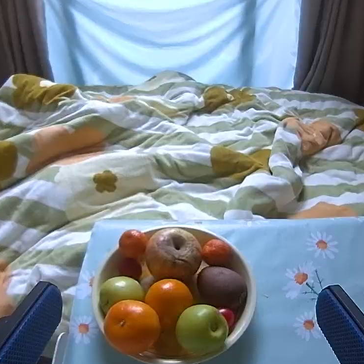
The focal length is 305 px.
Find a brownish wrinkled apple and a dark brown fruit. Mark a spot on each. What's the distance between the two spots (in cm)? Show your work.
Brownish wrinkled apple: at (173, 248), depth ≈ 36.4 cm
Dark brown fruit: at (221, 286), depth ≈ 34.7 cm
Gap across the image ≈ 7.2 cm
Depth gap = 36.4 - 34.7 = 1.7 cm
Total distance = √(gap across the image² + depth gap²) = √(7.2² + 1.7²) = 7.4 cm
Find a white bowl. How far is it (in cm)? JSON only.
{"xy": [245, 272], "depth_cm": 37.2}
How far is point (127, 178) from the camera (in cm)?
81.0
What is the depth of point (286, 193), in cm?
72.2
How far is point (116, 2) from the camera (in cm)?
125.0
